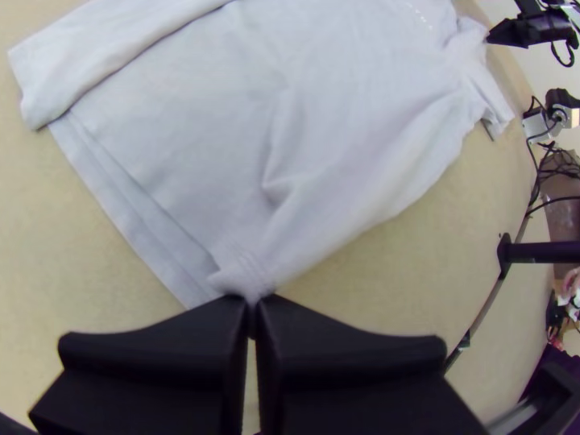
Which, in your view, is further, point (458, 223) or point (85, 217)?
point (458, 223)

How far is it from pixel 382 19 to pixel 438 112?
0.470ft

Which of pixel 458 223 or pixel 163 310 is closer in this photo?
pixel 163 310

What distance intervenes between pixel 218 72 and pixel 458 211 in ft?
0.94

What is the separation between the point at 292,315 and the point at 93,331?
171 millimetres

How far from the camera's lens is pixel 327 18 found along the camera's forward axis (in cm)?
24.9

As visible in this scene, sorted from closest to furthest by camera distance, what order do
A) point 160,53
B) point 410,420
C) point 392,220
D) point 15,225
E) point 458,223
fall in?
point 410,420, point 15,225, point 160,53, point 392,220, point 458,223

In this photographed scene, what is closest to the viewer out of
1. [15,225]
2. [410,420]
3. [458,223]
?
[410,420]

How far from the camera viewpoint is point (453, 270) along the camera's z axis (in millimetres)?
270

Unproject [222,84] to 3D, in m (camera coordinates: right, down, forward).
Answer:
(-0.051, -0.108, 0.203)

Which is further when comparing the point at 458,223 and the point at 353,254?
the point at 458,223

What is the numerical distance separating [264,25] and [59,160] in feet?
0.72

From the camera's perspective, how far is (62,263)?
14.9cm

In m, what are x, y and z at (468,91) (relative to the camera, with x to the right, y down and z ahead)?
(0.266, -0.180, 0.312)

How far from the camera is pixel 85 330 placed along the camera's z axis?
0.15m

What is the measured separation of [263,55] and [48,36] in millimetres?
223

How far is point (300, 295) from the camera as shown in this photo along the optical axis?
0.21 m

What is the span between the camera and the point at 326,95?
234 mm

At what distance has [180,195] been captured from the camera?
0.604 feet

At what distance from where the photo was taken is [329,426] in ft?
0.11

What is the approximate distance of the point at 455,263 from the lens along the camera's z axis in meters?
0.27

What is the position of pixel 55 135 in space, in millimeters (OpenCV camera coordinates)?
(-181, -67, 153)

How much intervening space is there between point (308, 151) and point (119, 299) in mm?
183
